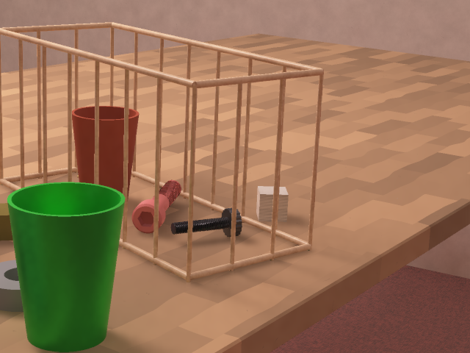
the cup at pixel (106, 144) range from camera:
1.034 m
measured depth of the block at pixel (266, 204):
1.034 m
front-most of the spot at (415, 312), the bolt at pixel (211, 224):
The bolt at pixel (211, 224)
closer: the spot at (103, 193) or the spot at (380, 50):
The spot at (103, 193)
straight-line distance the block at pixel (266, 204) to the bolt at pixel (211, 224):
0.087 m
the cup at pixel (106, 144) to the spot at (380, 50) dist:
1.390 m
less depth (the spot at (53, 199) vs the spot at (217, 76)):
The spot at (53, 199)
